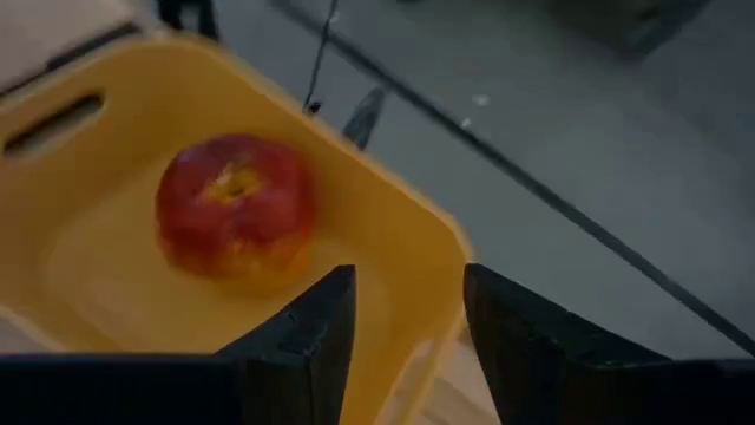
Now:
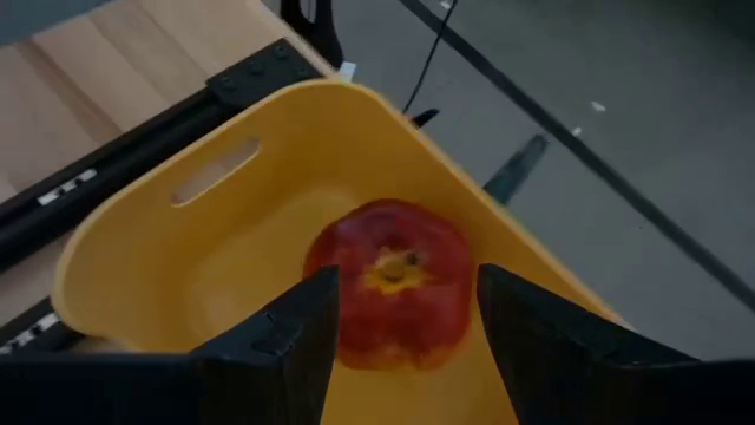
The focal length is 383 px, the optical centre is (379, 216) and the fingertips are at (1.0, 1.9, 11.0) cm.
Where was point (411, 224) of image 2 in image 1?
[247, 147]
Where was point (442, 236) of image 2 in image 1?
[276, 154]
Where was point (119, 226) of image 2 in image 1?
out of view
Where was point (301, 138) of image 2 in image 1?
[149, 98]
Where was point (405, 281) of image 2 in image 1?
[244, 192]
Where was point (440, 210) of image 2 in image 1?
[285, 145]
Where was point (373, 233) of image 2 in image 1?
[213, 157]
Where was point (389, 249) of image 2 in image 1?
[230, 168]
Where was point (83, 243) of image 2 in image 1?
out of view
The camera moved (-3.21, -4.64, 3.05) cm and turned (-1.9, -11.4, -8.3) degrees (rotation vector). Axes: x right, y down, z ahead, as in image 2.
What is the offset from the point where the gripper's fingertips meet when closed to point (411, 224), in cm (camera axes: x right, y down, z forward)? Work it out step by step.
Same point in image 1: (247, 147)
Lens distortion: small
Corrected for the turn = (247, 147) rotated by (1.9, 11.4, 8.3) degrees = (339, 125)
Shift in y = 125 − 224 = -99 px
Pixels from centre = 125 − 216 = -91 px
Depth = (focal length × move down − pixels from centre × move ahead) ÷ shift = (383 × (-4.64) − (-91) × 3.05) ÷ (-99) = (-1777.12 − (-277.55)) ÷ (-99) = -1499.57 ÷ (-99) = 15.1 cm
Right of the camera = (x − centre x) × depth ÷ focal length = (411 − 379) × 15.1 ÷ 383 = 1.3 cm
Down from the camera = (y − centre y) × depth ÷ focal length = (224 − 216) × 15.1 ÷ 383 = 0.3 cm
From the fingertips = (right, down, depth) − fingertips = (1.3, 0.3, 15.1) − (1.0, 1.9, 11.0) = (0.3, -1.6, 4.1) cm
Between the fingers? no
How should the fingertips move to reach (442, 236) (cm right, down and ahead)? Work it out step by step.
Same point in image 1: (276, 154)
Lens distortion: small
Corrected for the turn = (276, 154) rotated by (1.9, 11.4, 8.3) degrees = (364, 134)
Shift in y = 134 − 236 = -102 px
Pixels from centre = 134 − 216 = -82 px
Depth = (focal length × move down − pixels from centre × move ahead) ÷ shift = (383 × (-4.64) − (-82) × 3.05) ÷ (-102) = (-1777.12 − (-250.1)) ÷ (-102) = -1527.02 ÷ (-102) = 15.0 cm
Right of the camera = (x − centre x) × depth ÷ focal length = (442 − 379) × 15.0 ÷ 383 = 2.5 cm
Down from the camera = (y − centre y) × depth ÷ focal length = (236 − 216) × 15.0 ÷ 383 = 0.8 cm
From the fingertips = (right, down, depth) − fingertips = (2.5, 0.8, 15.0) − (1.0, 1.9, 11.0) = (1.5, -1.1, 4.0) cm
Between the fingers? no
